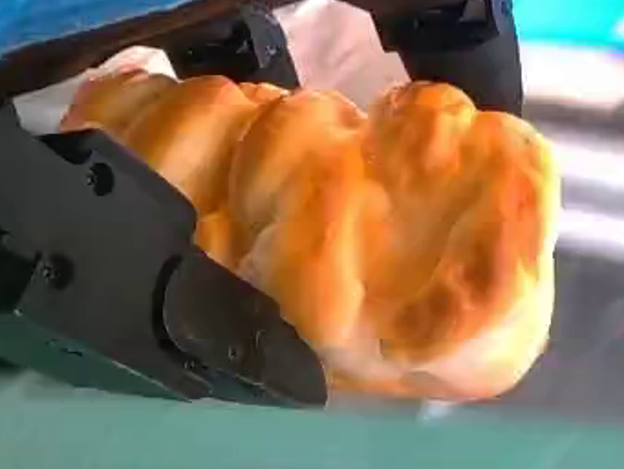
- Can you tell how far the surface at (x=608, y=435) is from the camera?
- roughly 487mm
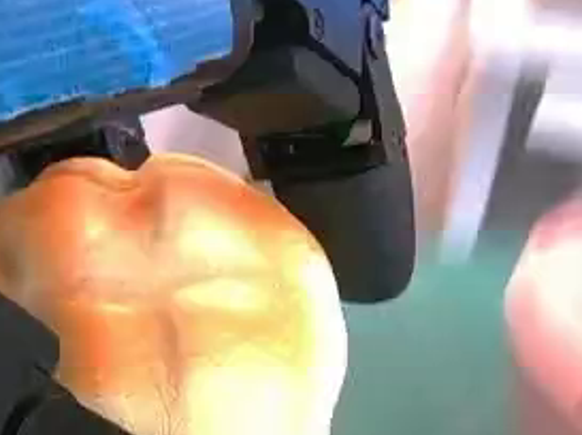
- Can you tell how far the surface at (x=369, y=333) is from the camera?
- roughly 407mm
